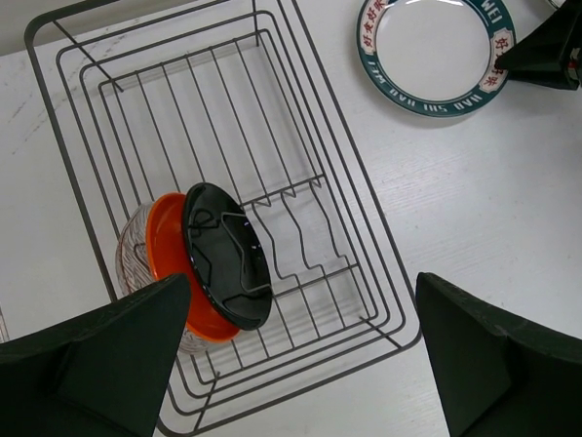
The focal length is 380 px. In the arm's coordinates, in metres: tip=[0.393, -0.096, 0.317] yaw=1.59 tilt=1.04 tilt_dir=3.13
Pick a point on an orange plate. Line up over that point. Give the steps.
Orange plate: at (168, 258)
Where the gripper would land: (297, 292)
Error right in the image: about -0.109 m
Error up in the image: about 0.026 m
Image right, in the arm's axes = (cos(yaw), sin(yaw)) = (cos(1.59), sin(1.59)) = (-0.019, 1.000)
Image up, in the arm's axes = (-sin(yaw), cos(yaw)) = (-1.000, -0.019)
Move = error right * image right + error up * image up = -0.109 * (-0.019, 1.000) + 0.026 * (-1.000, -0.019) = (-0.024, -0.109) m
Target = tip + move = (0.393, -0.096) + (-0.024, -0.109) = (0.369, -0.205) m
Distance to move = sqrt((-0.024)^2 + (-0.109)^2) = 0.112 m
Already lined up (within 0.02 m)? 0.112 >= 0.02, so no
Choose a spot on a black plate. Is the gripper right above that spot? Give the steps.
Black plate: at (226, 254)
Where the gripper would land: (297, 292)
Error right in the image: about -0.066 m
Error up in the image: about 0.034 m
Image right, in the arm's axes = (cos(yaw), sin(yaw)) = (cos(1.59), sin(1.59)) = (-0.019, 1.000)
Image up, in the arm's axes = (-sin(yaw), cos(yaw)) = (-1.000, -0.019)
Move = error right * image right + error up * image up = -0.066 * (-0.019, 1.000) + 0.034 * (-1.000, -0.019) = (-0.033, -0.067) m
Target = tip + move = (0.393, -0.096) + (-0.033, -0.067) = (0.360, -0.163) m
Distance to move = sqrt((-0.033)^2 + (-0.067)^2) = 0.075 m
Lined up (within 0.02 m)? 0.075 >= 0.02, so no
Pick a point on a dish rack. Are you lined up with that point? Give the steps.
Dish rack: at (213, 92)
Where the gripper would land: (297, 292)
Error right in the image: about -0.104 m
Error up in the image: about 0.241 m
Image right, in the arm's axes = (cos(yaw), sin(yaw)) = (cos(1.59), sin(1.59)) = (-0.019, 1.000)
Image up, in the arm's axes = (-sin(yaw), cos(yaw)) = (-1.000, -0.019)
Move = error right * image right + error up * image up = -0.104 * (-0.019, 1.000) + 0.241 * (-1.000, -0.019) = (-0.239, -0.109) m
Target = tip + move = (0.393, -0.096) + (-0.239, -0.109) = (0.154, -0.205) m
Distance to move = sqrt((-0.239)^2 + (-0.109)^2) = 0.263 m
Lined up (within 0.02 m)? 0.263 >= 0.02, so no
